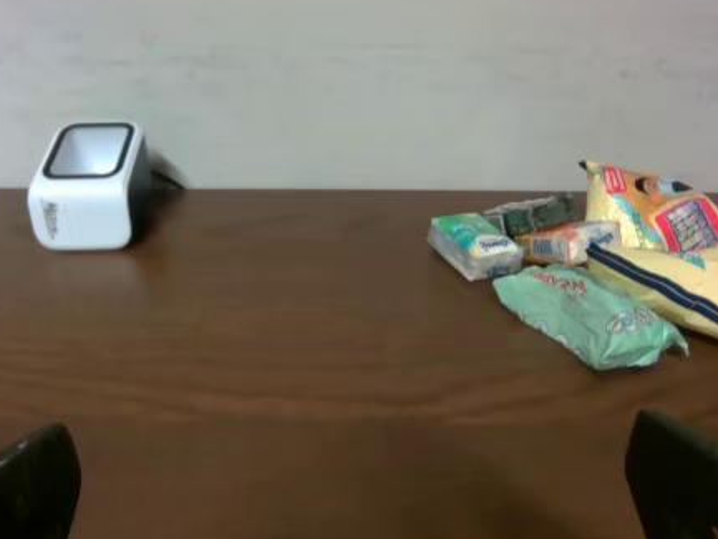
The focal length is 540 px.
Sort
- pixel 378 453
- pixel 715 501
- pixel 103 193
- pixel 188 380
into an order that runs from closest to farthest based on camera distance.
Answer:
pixel 715 501 → pixel 378 453 → pixel 188 380 → pixel 103 193

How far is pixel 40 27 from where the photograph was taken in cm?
53.0

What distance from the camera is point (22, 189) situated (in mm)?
617

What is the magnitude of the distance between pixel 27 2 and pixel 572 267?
564 mm

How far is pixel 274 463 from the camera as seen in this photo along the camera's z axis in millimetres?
294

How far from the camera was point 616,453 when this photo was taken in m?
0.303

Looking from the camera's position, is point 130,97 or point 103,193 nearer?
point 103,193

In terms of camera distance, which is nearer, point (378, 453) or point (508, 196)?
point (378, 453)

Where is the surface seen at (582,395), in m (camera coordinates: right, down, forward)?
(0.141, 0.080, 0.342)

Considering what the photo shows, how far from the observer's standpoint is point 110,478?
0.284m

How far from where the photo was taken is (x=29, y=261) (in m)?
0.480

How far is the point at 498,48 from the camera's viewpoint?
0.546 metres

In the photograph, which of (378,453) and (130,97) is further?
(130,97)

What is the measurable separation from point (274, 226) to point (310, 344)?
192 millimetres

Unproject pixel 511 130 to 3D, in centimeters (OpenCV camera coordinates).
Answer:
(16.4, -15.0, 58.6)

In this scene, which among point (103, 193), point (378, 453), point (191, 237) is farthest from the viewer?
point (191, 237)

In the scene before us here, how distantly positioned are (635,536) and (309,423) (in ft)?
0.582

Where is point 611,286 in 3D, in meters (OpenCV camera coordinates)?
(0.173, 0.011, 0.373)

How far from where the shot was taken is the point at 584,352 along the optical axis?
35.9cm

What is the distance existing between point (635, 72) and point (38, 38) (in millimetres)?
611

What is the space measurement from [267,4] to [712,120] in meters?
0.481

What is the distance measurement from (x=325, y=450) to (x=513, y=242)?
0.244 m

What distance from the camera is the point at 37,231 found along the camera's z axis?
470mm
